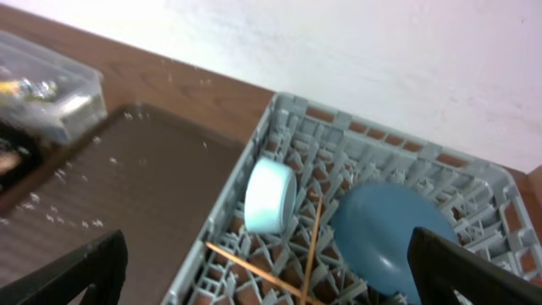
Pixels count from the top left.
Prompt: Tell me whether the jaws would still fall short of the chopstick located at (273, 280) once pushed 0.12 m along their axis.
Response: Yes.

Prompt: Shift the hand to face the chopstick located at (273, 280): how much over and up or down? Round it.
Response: 0.01 m right; 0.25 m down.

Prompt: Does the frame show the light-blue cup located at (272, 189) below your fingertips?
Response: No.

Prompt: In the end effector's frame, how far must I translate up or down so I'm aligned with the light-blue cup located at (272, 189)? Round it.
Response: 0.13 m down.

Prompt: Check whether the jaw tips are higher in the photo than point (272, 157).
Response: No.

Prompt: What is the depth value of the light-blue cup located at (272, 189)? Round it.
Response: 0.38 m.

